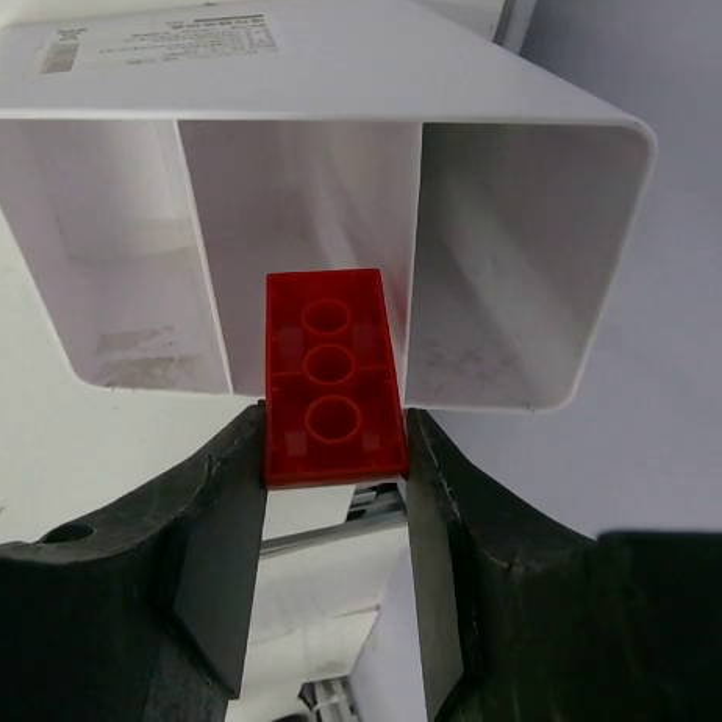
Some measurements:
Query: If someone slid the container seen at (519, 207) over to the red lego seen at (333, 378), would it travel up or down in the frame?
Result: Down.
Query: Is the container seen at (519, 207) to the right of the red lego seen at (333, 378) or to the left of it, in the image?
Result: Right.
